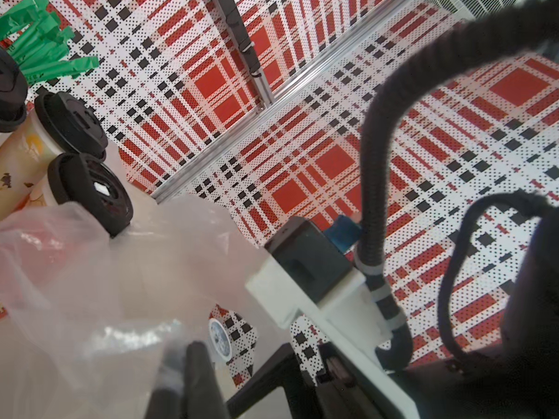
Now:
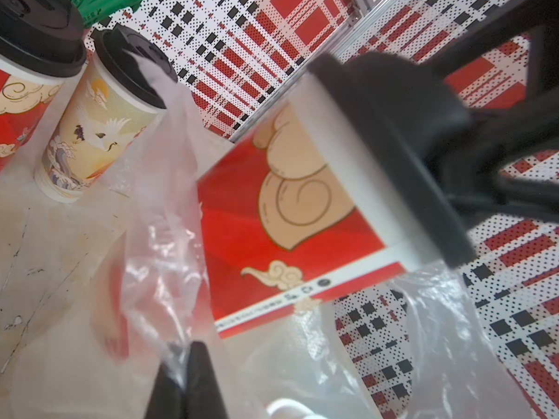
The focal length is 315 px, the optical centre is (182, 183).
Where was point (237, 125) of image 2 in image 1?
[159, 182]
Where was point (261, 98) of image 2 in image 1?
[182, 161]
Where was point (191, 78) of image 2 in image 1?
[119, 135]
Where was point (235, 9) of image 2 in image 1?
[165, 83]
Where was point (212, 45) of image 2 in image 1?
[141, 109]
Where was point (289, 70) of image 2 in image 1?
[207, 141]
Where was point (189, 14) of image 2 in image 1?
[123, 80]
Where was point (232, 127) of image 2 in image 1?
[154, 184]
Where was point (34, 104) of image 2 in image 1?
out of view
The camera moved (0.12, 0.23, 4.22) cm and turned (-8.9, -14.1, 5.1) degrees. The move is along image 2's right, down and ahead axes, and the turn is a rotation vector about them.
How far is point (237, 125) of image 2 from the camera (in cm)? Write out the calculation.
Match in image 1: (159, 182)
Lens distortion: small
With the camera's turn undone = (159, 182) rotated by (8.9, 14.1, -5.1) degrees = (235, 131)
Parallax in y = 131 - 125 = 6 px, too small to triangulate
Depth by eye ≈ 94.9 cm
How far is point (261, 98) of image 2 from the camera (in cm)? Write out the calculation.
Match in image 1: (182, 161)
Lens distortion: small
With the camera's turn undone = (182, 161) rotated by (8.9, 14.1, -5.1) degrees = (258, 106)
Parallax in y = 106 - 98 = 8 px, too small to triangulate
Depth by eye ≈ 90.5 cm
